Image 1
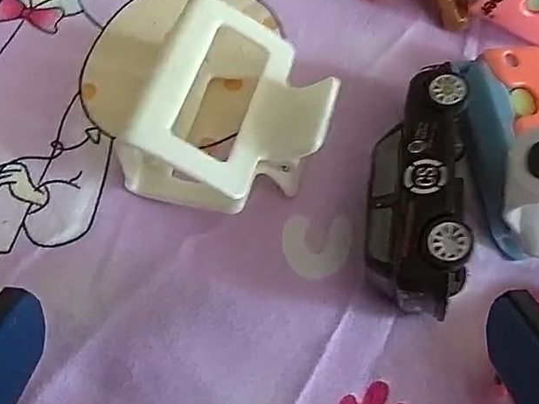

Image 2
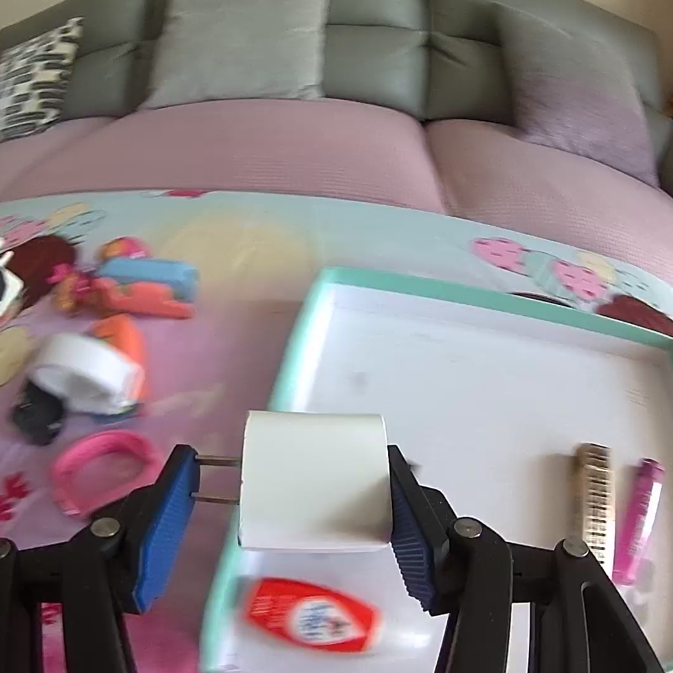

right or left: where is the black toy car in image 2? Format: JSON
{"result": "left"}
